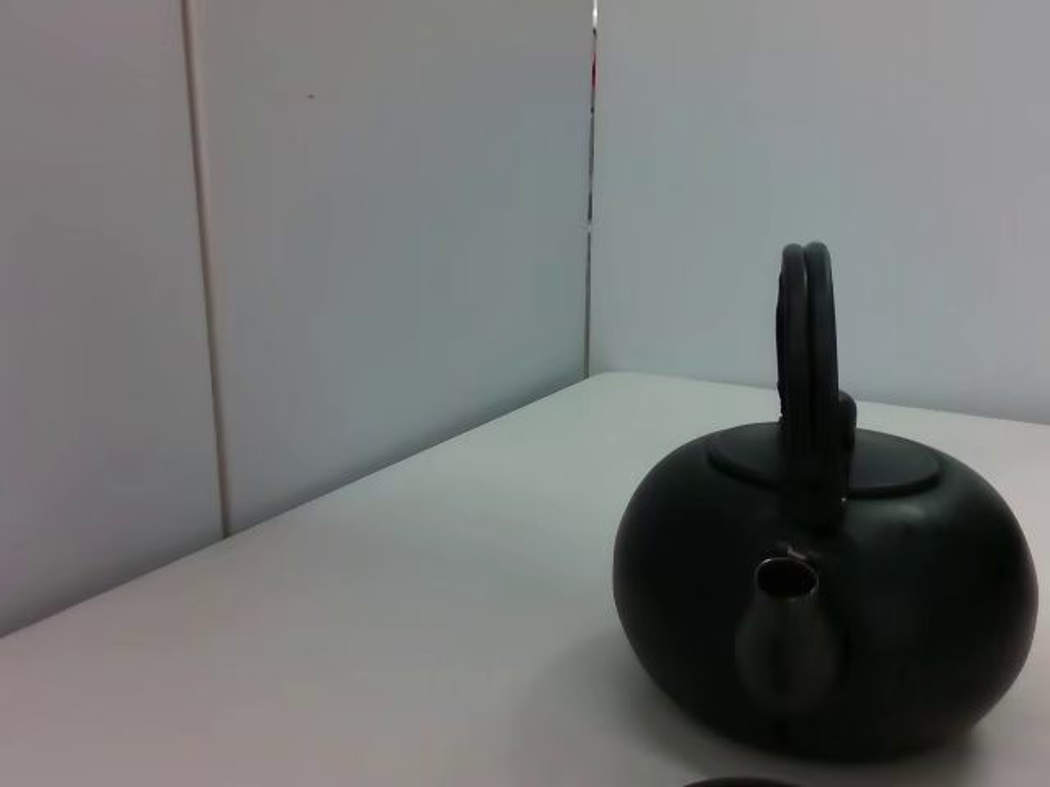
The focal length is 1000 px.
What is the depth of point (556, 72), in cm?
71.2
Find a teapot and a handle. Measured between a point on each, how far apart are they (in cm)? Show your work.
Teapot: at (760, 618), depth ≈ 24.9 cm
Handle: at (817, 427), depth ≈ 28.7 cm
Difference across the image ≈ 5.3 cm
Depth difference = 28.7 - 24.9 = 3.8 cm
Total distance = sqrt(difference across the image^2 + depth difference^2) = sqrt(5.3^2 + 3.8^2) = 6.5 cm
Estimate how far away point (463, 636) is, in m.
0.393
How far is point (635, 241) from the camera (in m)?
0.786
